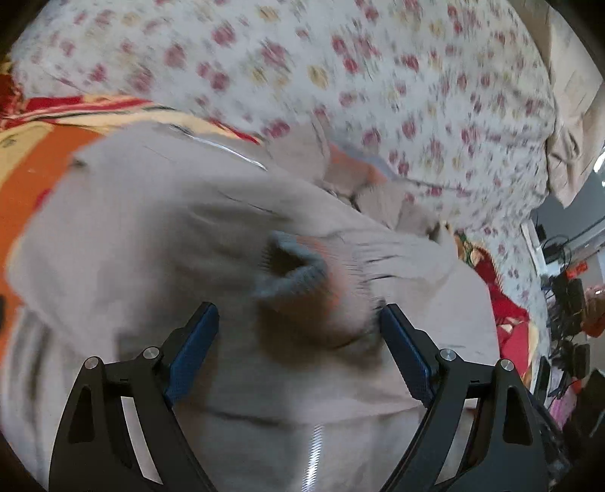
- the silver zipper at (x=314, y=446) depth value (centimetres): 10.9
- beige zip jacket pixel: (x=189, y=245)
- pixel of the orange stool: No orange stool visible
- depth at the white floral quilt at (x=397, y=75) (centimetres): 22.5
